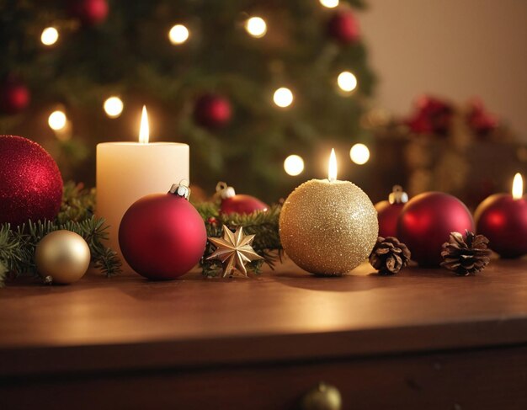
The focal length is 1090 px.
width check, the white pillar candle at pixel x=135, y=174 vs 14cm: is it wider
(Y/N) N
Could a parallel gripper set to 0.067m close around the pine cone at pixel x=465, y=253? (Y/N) Y
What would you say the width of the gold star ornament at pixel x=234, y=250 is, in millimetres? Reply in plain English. A grasp on the gold star ornament at pixel x=234, y=250 requires a jaw opening of about 43mm.
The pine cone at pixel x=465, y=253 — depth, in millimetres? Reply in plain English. In camera coordinates, the pine cone at pixel x=465, y=253 has a depth of 855mm.
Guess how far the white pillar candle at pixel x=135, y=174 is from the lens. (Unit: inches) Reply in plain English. The white pillar candle at pixel x=135, y=174 appears at a camera distance of 34.4in.
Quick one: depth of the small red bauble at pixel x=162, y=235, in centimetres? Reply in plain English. The distance between the lens and the small red bauble at pixel x=162, y=235 is 80.8cm.
